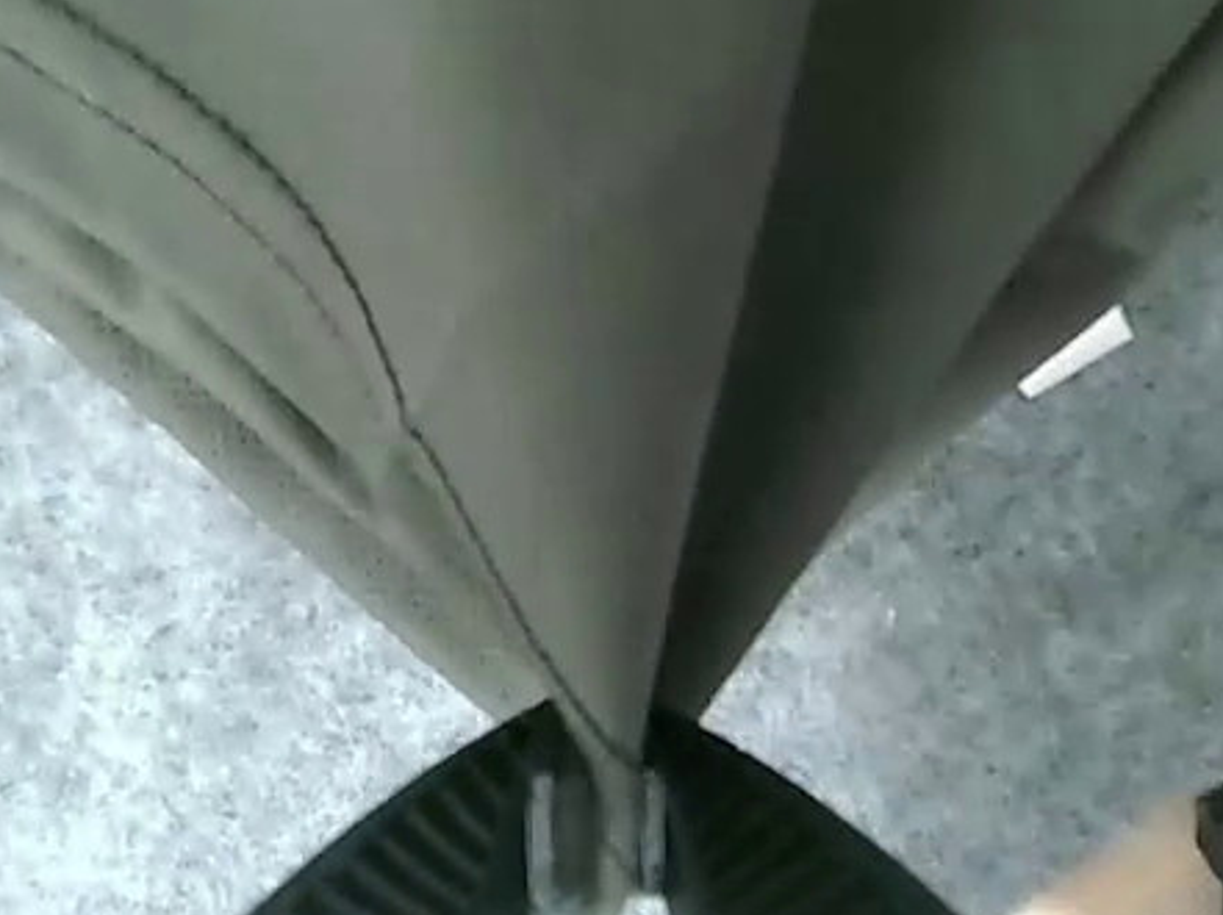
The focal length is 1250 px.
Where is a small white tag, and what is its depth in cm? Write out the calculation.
Pixel: (1110, 331)
Edge pixels: (1027, 399), (1126, 319)
Apparent size = √((1126 − 1027)² + (399 − 319)²) = 127 px
True size ≈ 1.4 cm
Distance from the camera = focal length × true size / apparent size = 1250 × 1.4 / 127 = 13.8 cm
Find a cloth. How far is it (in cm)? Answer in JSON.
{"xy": [630, 164], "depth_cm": 12.4}
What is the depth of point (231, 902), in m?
0.18
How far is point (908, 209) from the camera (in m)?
0.13
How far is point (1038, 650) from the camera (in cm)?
15.9
